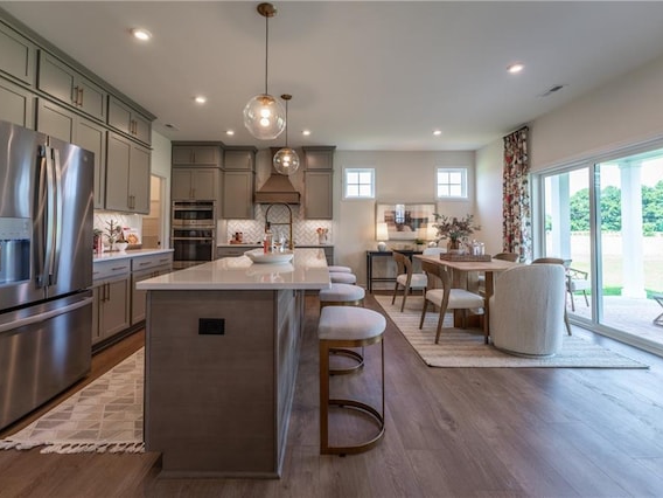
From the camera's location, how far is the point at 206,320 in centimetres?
145

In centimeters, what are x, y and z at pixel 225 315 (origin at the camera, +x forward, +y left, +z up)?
(145, 49, -31)

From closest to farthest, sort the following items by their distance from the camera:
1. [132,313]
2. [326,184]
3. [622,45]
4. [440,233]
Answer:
[622,45] → [132,313] → [440,233] → [326,184]

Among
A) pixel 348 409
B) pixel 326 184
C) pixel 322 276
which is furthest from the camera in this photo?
pixel 326 184

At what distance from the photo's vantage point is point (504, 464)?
5.10ft

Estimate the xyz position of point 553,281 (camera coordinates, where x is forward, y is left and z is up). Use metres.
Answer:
(2.81, -1.99, -0.29)

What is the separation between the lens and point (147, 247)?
5820 millimetres

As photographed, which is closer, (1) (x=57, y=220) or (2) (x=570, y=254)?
(1) (x=57, y=220)

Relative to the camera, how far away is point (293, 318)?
230 centimetres

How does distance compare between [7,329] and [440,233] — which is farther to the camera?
[440,233]

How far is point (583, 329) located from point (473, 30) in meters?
3.64

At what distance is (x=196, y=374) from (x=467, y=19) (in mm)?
3059

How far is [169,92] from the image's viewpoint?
368cm

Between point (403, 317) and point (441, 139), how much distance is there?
3.36m

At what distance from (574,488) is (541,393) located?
0.95 m

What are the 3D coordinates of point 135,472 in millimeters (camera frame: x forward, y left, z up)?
(1501, 947, -1082)

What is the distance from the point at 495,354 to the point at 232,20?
3.67m

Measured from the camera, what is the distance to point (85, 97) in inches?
124

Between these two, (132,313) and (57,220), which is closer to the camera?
(57,220)

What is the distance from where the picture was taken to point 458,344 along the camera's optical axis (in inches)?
128

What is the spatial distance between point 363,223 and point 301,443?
5120 mm

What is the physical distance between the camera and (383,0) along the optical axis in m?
2.23

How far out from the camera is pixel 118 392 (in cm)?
226
